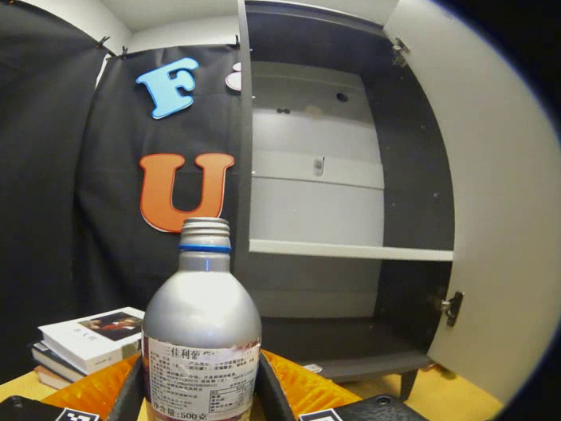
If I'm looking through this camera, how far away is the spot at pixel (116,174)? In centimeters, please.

68.8 cm

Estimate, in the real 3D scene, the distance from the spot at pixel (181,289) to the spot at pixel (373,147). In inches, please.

25.4 in

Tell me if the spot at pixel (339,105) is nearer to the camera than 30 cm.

No

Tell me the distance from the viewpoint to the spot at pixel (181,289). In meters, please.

0.095 m

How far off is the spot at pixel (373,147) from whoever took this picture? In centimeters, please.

62.6 cm

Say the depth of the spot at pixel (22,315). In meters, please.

0.372 m

